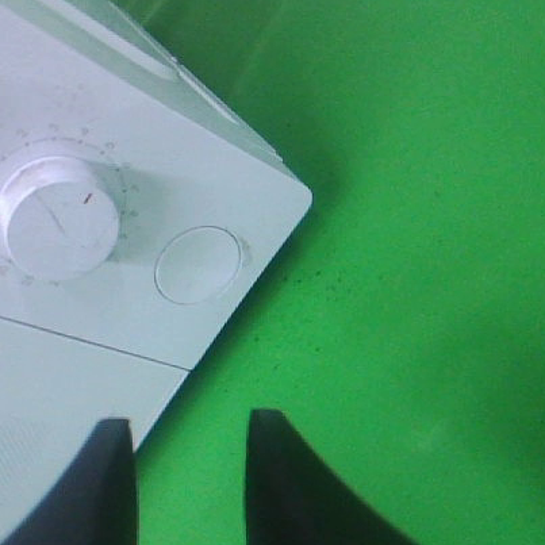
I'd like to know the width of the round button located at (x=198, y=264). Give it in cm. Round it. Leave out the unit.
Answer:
3
